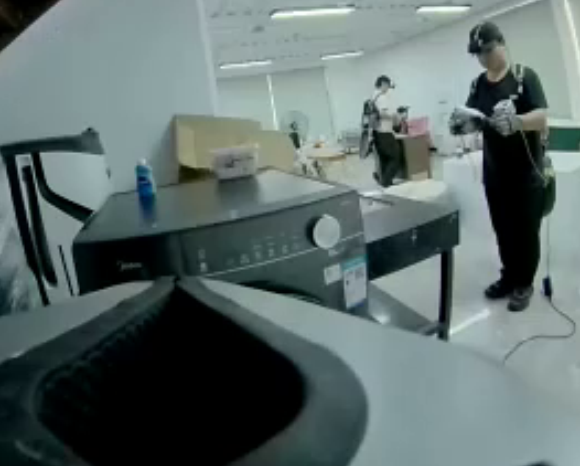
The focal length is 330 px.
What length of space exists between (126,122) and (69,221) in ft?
2.473

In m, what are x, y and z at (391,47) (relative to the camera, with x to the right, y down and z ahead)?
(1.994, -3.097, 5.527)

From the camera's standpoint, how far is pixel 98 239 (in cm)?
56.4

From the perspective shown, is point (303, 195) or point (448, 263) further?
point (448, 263)

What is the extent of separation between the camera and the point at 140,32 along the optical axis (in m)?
1.575

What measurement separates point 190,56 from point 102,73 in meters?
0.568

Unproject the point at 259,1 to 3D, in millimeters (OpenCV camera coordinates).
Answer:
(-234, -2984, 3728)

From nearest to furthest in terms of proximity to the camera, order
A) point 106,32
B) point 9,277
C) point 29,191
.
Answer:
point 9,277, point 29,191, point 106,32

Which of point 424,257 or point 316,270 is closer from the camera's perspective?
point 316,270

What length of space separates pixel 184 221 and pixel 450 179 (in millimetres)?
3530

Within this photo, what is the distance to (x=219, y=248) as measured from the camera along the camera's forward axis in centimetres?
63.5

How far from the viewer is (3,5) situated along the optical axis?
0.954 metres

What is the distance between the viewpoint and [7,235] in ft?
2.392

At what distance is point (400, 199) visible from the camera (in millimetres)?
1726

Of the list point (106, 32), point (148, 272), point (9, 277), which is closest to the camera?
point (148, 272)

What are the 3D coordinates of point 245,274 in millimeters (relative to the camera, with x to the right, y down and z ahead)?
(-81, 81, 667)

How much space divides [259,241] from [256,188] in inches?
10.57

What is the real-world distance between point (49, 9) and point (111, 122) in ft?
2.634

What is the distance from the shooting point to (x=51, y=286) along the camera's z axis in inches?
49.41

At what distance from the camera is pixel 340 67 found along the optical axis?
18.443 ft

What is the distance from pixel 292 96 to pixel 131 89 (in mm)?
4423

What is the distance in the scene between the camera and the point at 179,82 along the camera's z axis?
1.792m
